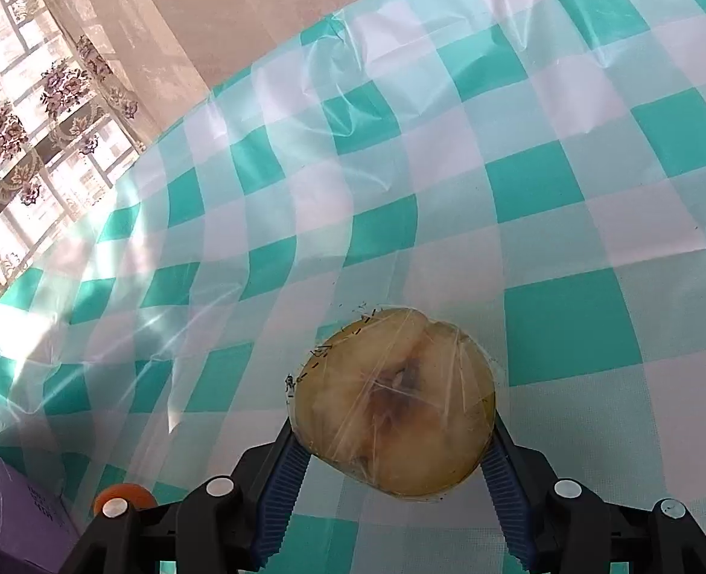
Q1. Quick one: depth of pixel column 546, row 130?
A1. 21.4 centimeters, roughly.

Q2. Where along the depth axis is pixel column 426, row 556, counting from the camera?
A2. The depth is 10.2 centimeters.

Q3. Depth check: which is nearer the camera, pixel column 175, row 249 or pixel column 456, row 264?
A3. Pixel column 456, row 264 sits closer.

